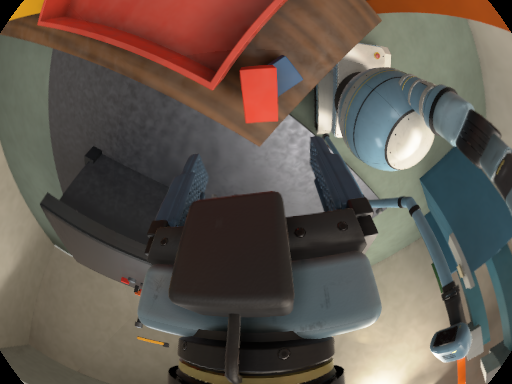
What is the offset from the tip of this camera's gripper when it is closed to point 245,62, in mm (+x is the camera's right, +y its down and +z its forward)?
(-21, -236, 151)

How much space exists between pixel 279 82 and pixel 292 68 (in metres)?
0.04

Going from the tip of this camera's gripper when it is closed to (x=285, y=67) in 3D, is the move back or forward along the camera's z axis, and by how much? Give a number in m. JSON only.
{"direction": "forward", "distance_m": 0.124}

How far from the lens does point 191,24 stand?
8.47 inches

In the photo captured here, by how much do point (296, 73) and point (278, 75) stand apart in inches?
1.37

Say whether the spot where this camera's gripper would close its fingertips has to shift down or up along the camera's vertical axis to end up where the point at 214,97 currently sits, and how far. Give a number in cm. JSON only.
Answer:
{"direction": "up", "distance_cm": 18.1}

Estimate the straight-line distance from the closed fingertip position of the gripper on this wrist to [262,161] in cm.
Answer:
130.5

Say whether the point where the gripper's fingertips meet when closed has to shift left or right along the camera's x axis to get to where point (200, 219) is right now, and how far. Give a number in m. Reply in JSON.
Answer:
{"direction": "left", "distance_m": 0.016}

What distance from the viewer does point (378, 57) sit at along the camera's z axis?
0.68 metres

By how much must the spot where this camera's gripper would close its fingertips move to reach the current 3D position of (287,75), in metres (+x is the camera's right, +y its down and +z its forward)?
(0.060, -0.190, 0.136)

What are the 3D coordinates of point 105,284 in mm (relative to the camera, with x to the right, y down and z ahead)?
(-5908, 3631, 4723)

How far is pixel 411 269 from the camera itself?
2811mm

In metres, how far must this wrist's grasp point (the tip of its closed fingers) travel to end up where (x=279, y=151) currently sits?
1.26

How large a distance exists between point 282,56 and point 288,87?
64 mm

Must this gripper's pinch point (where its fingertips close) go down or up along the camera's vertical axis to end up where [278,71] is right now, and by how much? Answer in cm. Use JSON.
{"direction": "up", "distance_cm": 19.5}

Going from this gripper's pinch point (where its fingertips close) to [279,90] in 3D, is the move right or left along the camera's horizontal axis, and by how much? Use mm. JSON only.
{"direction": "right", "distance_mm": 46}

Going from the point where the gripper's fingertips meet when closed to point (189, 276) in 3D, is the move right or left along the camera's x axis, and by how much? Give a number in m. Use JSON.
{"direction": "left", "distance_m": 0.016}

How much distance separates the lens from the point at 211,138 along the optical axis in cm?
127.9

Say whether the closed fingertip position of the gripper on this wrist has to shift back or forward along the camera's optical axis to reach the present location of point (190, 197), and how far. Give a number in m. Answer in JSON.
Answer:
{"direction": "back", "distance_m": 0.029}

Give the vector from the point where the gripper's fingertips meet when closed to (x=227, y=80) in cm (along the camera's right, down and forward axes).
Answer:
(-6.0, -20.8, 17.9)
